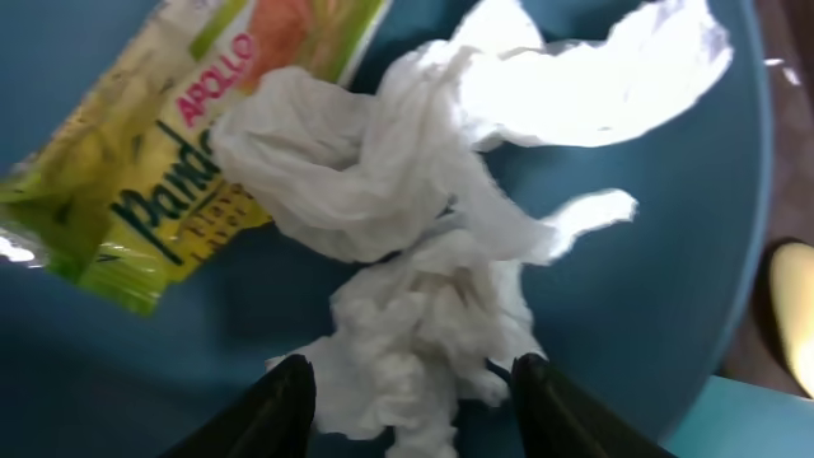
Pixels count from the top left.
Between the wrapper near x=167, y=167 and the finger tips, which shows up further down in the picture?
the finger tips
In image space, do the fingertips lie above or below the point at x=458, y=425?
above
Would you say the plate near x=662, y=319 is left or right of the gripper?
right
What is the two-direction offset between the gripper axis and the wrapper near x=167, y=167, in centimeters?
left 6.4 cm and up 3.9 cm
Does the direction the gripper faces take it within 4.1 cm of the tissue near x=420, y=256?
yes
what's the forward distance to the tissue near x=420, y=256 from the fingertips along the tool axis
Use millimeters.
21 mm
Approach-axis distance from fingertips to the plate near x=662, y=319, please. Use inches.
0.3 in
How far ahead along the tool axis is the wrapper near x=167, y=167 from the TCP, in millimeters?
34 mm
